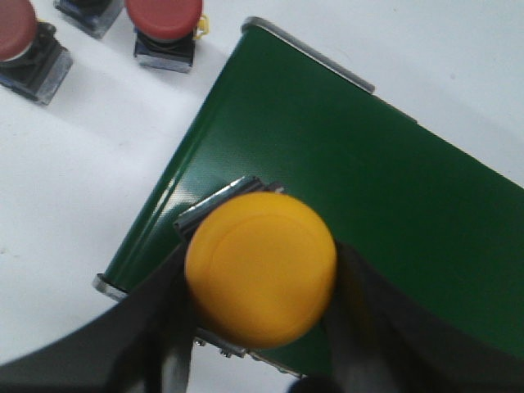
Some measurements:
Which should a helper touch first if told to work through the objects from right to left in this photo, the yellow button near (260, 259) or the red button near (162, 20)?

The yellow button.

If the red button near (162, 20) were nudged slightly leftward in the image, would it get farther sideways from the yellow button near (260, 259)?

Yes.

